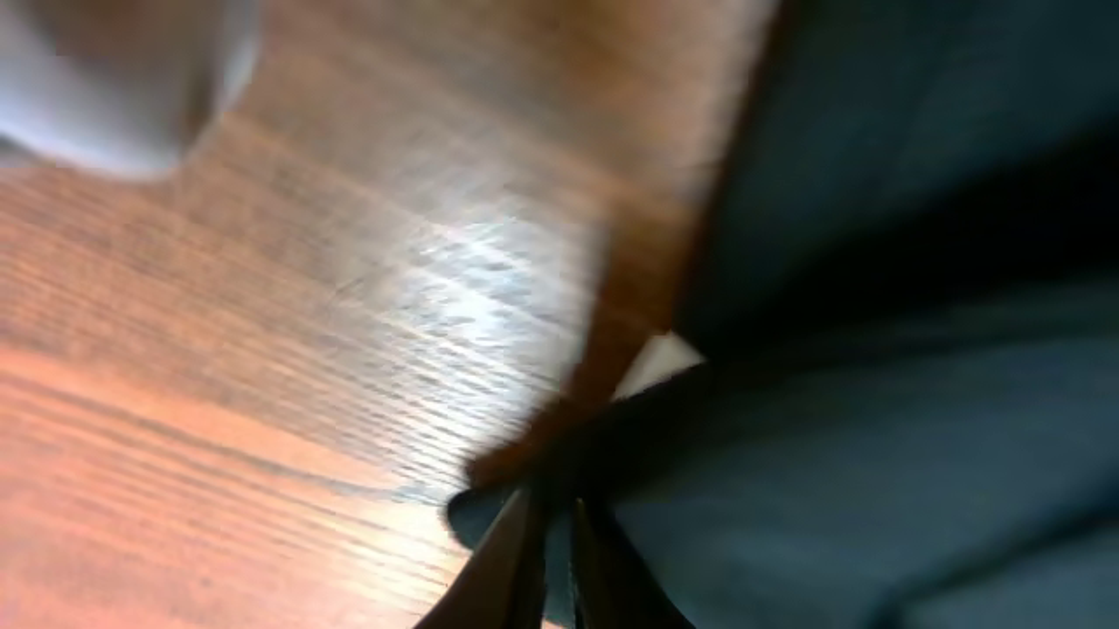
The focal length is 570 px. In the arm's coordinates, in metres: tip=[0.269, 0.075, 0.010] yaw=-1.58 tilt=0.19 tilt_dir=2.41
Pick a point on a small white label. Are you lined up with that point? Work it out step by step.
Small white label: pixel (656, 366)
Going straight down, the gripper lands at: (567, 445)
Gap right in the picture: about 0.015 m
Gap up in the picture: about 0.020 m
Picture right, in the arm's axes = (cos(yaw), sin(yaw)) = (cos(-1.58), sin(-1.58)) = (-0.009, -1.000)
Picture up, in the arm's axes = (-sin(yaw), cos(yaw)) = (1.000, -0.009)
Move = gap right * picture right + gap up * picture up = 0.015 * (-0.009, -1.000) + 0.020 * (1.000, -0.009) = (0.020, -0.015) m
Target = tip + move = (0.269, 0.075) + (0.020, -0.015) = (0.289, 0.060) m
Length of the move = sqrt(0.020^2 + (-0.015)^2) = 0.025 m
Lined up (within 0.02 m)? 0.025 >= 0.02, so no
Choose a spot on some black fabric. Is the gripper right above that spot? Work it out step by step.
Black fabric: pixel (875, 352)
Going straight down, the gripper lands at: (567, 445)
Gap right in the picture: about 0.047 m
Gap up in the picture: about 0.030 m
Picture right, in the arm's axes = (cos(yaw), sin(yaw)) = (cos(-1.58), sin(-1.58)) = (-0.009, -1.000)
Picture up, in the arm's axes = (-sin(yaw), cos(yaw)) = (1.000, -0.009)
Move = gap right * picture right + gap up * picture up = 0.047 * (-0.009, -1.000) + 0.030 * (1.000, -0.009) = (0.030, -0.047) m
Target = tip + move = (0.269, 0.075) + (0.030, -0.047) = (0.299, 0.028) m
Length of the move = sqrt(0.030^2 + (-0.047)^2) = 0.056 m
Lined up (within 0.02 m)? 0.056 >= 0.02, so no
